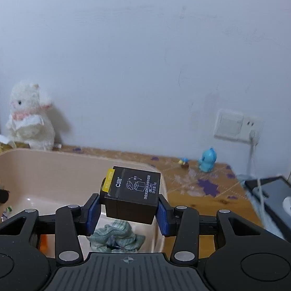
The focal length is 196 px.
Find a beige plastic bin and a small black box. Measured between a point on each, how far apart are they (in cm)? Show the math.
Beige plastic bin: pixel (45, 169), depth: about 34.2 cm
Small black box: pixel (133, 195), depth: about 12.7 cm
Offset across the image: about 15.9 cm
Depth offset = 34.2 - 12.7 = 21.5 cm
Distance = sqrt(offset across the image^2 + depth offset^2) = sqrt(15.9^2 + 21.5^2) = 26.7 cm
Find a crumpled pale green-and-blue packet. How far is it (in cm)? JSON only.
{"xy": [117, 235], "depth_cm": 24.7}
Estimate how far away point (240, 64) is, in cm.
47.2
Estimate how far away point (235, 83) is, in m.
0.500
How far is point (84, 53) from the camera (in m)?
0.514
